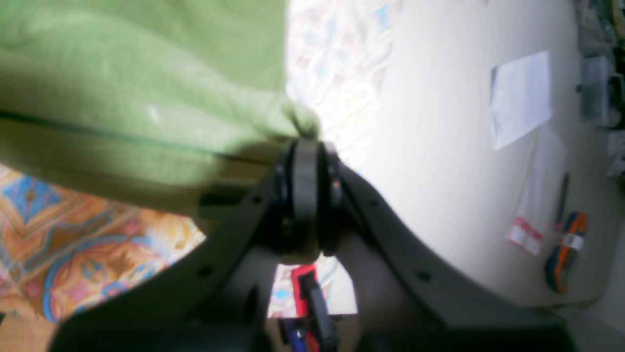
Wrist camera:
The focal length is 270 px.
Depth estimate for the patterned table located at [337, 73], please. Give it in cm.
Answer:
roughly 28.4 centimeters
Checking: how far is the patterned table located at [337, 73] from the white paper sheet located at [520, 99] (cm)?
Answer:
roughly 42.9 centimeters
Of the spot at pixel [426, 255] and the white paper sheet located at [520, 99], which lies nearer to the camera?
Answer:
the spot at pixel [426, 255]
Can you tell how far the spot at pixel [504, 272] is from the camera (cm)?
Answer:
roughly 54.1 centimeters
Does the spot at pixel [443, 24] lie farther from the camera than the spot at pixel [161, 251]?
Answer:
yes
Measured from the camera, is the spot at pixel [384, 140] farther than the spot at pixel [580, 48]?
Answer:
no
